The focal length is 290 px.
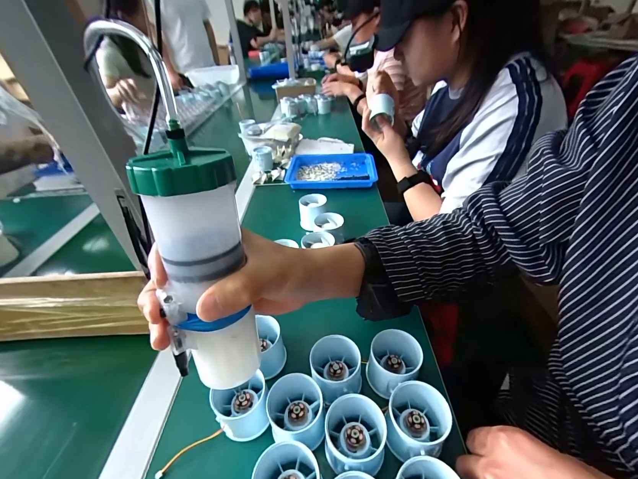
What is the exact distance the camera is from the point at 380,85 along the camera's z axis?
60.1 cm

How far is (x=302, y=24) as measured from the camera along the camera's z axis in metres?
2.182

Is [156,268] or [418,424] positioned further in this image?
[418,424]

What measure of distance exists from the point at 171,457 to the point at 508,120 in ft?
1.993

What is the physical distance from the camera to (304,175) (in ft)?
2.448

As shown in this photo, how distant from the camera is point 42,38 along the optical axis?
0.636 feet

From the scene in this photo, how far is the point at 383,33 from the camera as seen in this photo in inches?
20.04

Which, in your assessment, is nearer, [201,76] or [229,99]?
[229,99]

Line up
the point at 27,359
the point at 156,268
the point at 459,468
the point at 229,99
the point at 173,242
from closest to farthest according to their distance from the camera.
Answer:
the point at 173,242
the point at 156,268
the point at 459,468
the point at 27,359
the point at 229,99

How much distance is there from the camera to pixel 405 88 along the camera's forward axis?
51.57 inches

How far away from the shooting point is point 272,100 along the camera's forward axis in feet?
7.192

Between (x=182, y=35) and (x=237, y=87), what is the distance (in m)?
0.707

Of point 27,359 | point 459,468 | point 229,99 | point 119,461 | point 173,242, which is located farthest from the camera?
point 229,99

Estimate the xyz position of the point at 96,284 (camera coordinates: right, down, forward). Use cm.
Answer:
(-25.6, 5.1, 32.9)

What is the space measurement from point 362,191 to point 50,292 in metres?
0.579

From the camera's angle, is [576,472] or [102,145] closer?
[576,472]

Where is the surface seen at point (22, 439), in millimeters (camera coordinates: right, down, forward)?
(-312, 211, 301)

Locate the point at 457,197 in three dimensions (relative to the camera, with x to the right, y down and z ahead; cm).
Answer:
(24.8, -7.5, 51.2)

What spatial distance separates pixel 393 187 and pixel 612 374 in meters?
0.786

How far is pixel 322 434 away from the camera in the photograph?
27.8 centimetres

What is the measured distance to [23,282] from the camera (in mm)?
328

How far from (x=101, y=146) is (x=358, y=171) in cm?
60.2

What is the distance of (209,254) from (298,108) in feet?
4.165
